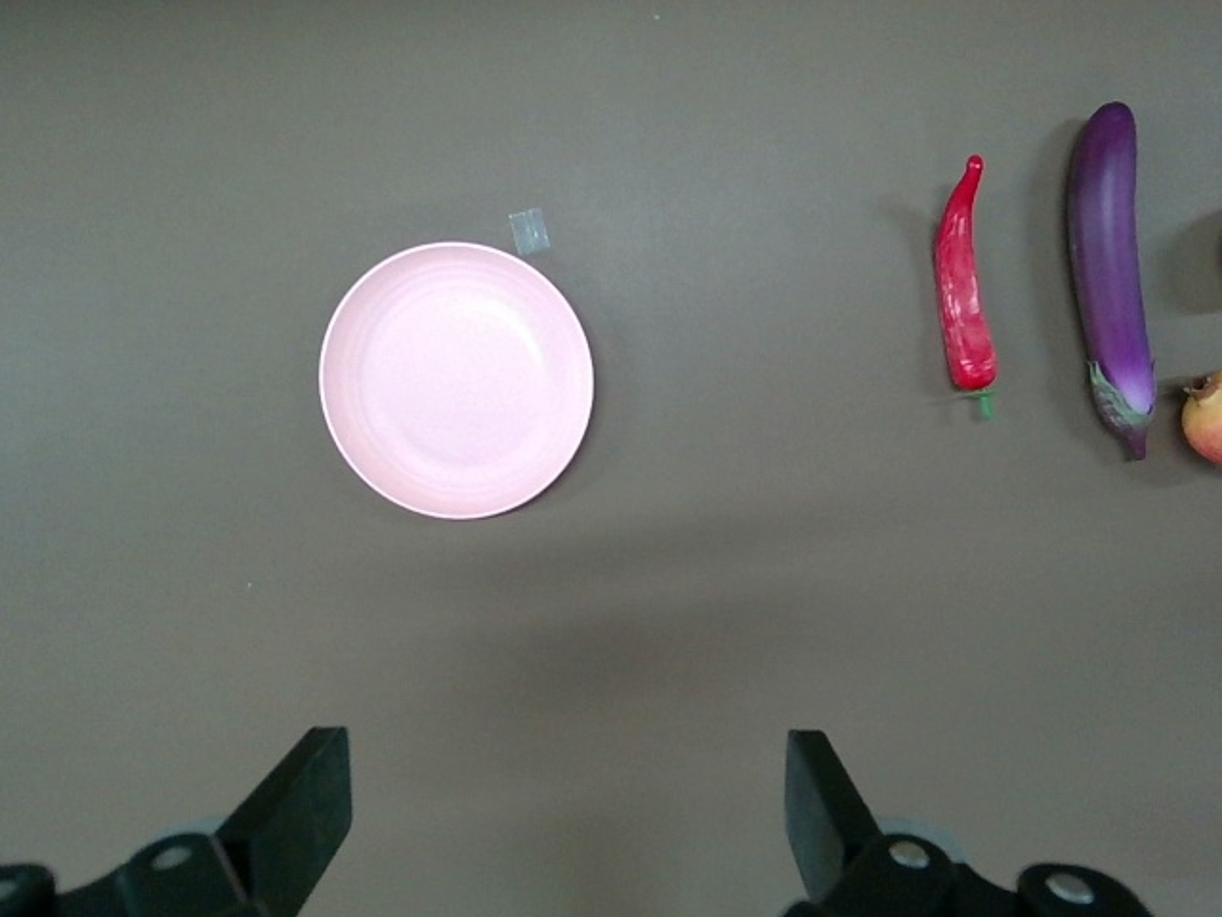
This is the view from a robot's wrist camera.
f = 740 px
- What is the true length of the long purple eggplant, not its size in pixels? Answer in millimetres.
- 230 mm end to end.
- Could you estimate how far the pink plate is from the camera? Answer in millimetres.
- 545 mm from the camera.
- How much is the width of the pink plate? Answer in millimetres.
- Around 195 mm, I'd say.
